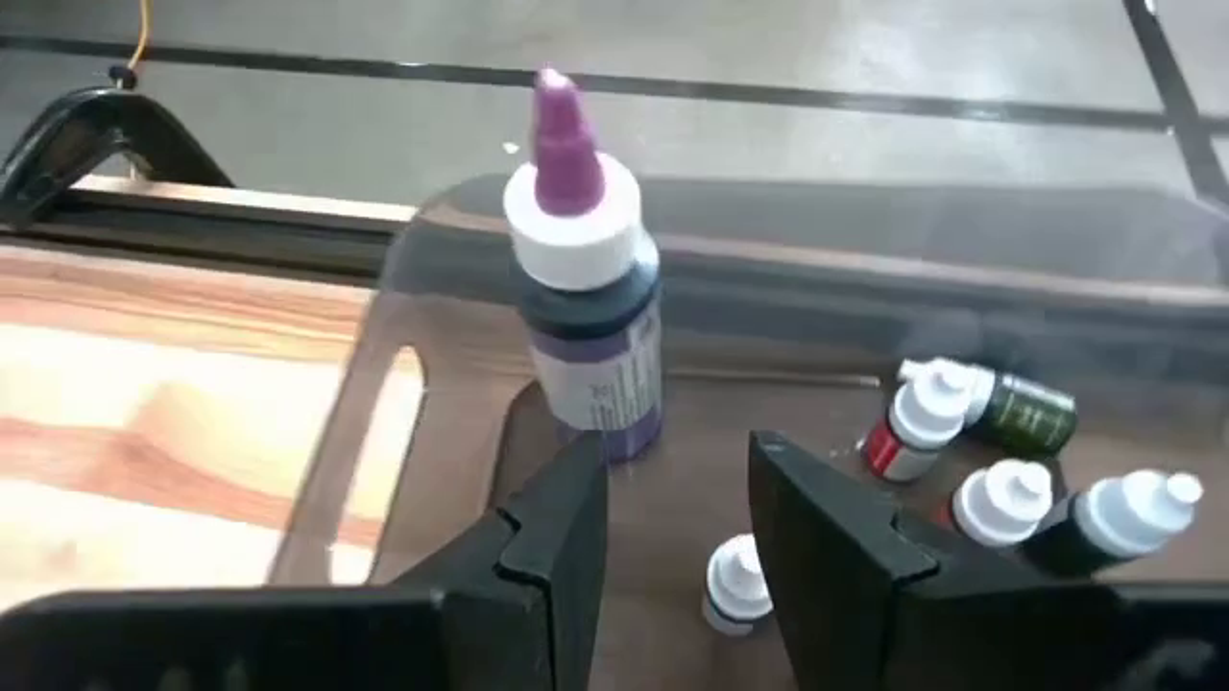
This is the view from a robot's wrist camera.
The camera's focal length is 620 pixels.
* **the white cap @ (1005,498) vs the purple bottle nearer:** The purple bottle.
